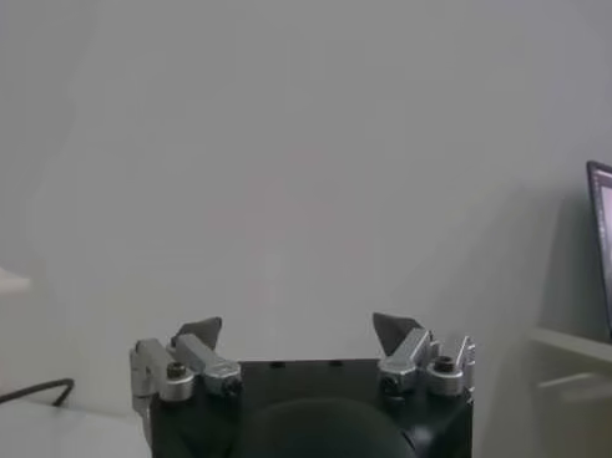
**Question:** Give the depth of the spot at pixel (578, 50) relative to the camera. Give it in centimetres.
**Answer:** 67.0 cm

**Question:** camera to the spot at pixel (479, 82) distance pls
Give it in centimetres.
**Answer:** 62.9 cm

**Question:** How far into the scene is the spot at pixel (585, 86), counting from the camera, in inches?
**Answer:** 26.4 in

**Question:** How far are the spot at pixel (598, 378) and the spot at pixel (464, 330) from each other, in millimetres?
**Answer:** 164 mm

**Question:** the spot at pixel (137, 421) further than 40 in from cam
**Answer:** No

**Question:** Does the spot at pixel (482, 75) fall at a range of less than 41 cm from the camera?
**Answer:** No

